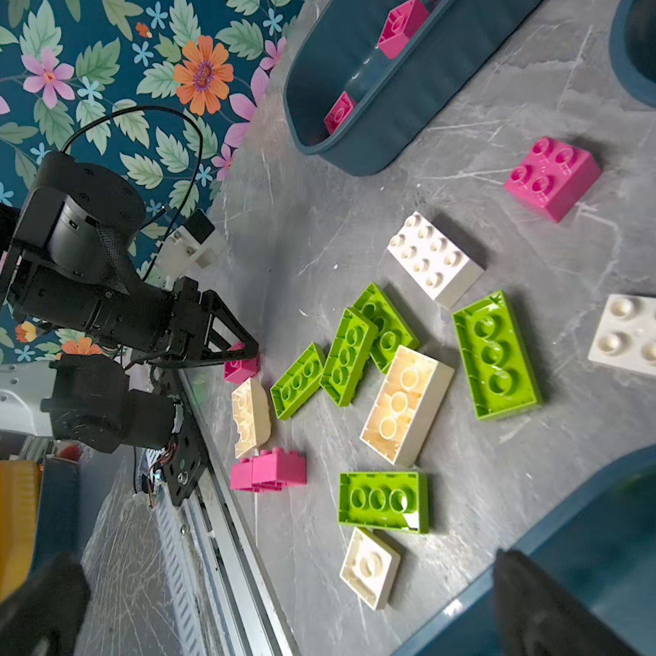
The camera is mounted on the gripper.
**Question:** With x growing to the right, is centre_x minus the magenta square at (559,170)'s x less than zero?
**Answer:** yes

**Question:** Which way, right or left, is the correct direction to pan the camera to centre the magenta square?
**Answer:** right

